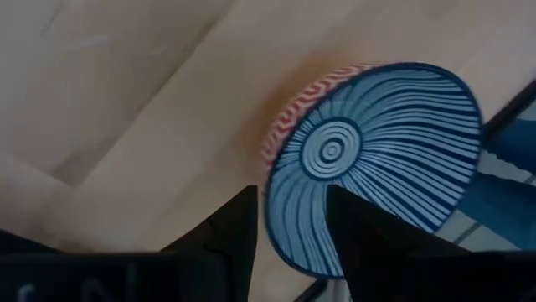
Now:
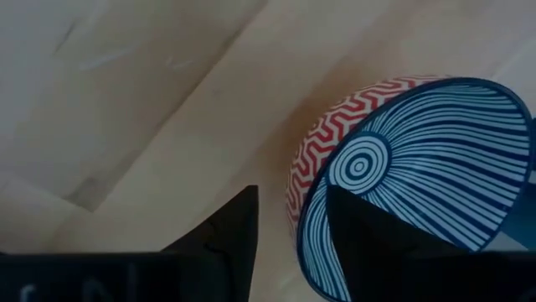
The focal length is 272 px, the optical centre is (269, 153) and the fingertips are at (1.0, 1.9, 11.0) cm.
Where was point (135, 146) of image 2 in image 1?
[116, 126]
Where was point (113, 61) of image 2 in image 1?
[96, 45]
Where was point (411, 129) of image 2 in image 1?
[379, 114]
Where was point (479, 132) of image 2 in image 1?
[436, 115]
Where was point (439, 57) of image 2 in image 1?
[407, 48]
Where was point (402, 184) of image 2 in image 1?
[372, 166]
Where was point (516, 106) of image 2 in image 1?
[461, 89]
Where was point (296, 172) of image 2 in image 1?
[270, 155]
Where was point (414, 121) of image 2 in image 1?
[382, 106]
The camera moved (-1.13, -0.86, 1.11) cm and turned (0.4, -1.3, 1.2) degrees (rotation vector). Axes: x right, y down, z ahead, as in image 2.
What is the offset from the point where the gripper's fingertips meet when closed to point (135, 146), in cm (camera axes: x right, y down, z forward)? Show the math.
In image 1: (116, 126)
Lens distortion: small
With the camera's turn undone = (116, 126) rotated by (-0.4, 1.3, -1.2) degrees = (124, 131)
Parallax in y = 131 - 146 = -15 px
Pixels from centre = 131 - 153 = -22 px
Depth = (focal length × move down - pixels from centre × move ahead) / parallax = (272 × (-0.86) - (-22) × 1.11) / (-15) = (-233.92 - (-24.42)) / (-15) = -209.5 / (-15) = 14.0 cm
Right of the camera = (x - centre x) × depth / focal length = (135 - 269) × 14.0 / 272 = -6.9 cm
Down from the camera = (y - centre y) × depth / focal length = (146 - 153) × 14.0 / 272 = -0.4 cm
Offset = (right, down, depth) - fingertips = (-6.9, -0.4, 14.0) - (1.0, 1.9, 11.0) = (-7.9, -2.3, 3.0) cm
If I closed now, would that point be between the fingertips? no
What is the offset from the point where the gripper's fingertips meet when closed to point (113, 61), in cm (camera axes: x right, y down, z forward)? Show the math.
In image 1: (96, 45)
Lens distortion: small
With the camera's turn undone = (96, 45) rotated by (-0.4, 1.3, -1.2) degrees = (103, 52)
Parallax in x = 103 - 113 = -10 px
Pixels from centre = 103 - 269 = -166 px
Depth = (focal length × move right - pixels from centre × move ahead) / parallax = (272 × (-1.13) - (-166) × 1.11) / (-10) = (-307.36 - (-184.26)) / (-10) = -123.1 / (-10) = 12.3 cm
Right of the camera ≈ -7.2 cm
Down from the camera ≈ -4.2 cm
Offset = (right, down, depth) - fingertips = (-7.2, -4.2, 12.3) - (1.0, 1.9, 11.0) = (-8.2, -6.1, 1.3) cm
If I closed now, would that point be between the fingertips? no
